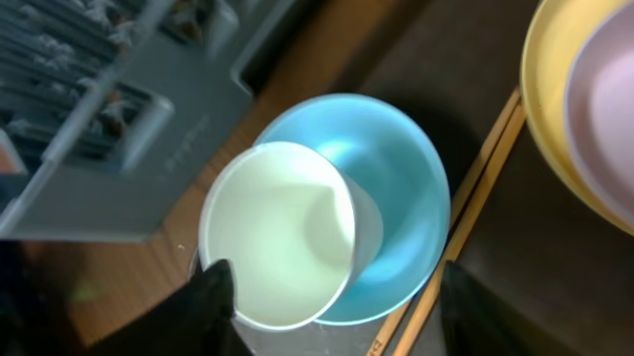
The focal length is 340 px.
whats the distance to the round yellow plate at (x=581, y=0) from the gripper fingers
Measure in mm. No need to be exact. 208 mm.
